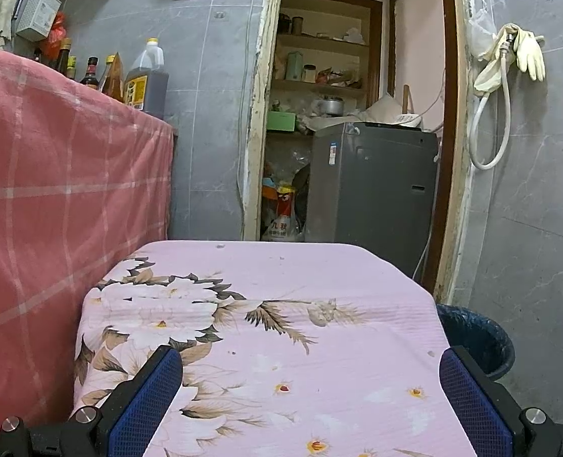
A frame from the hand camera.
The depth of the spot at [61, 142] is 26.6cm.
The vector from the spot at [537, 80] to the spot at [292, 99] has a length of 159.3cm.
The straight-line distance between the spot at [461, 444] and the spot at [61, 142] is 44.5cm.
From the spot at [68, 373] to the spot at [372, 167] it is 124.7cm.
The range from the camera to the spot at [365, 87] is 202.4cm.
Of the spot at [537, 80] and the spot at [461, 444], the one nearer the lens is the spot at [461, 444].
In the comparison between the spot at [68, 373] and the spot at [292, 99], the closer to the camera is the spot at [68, 373].
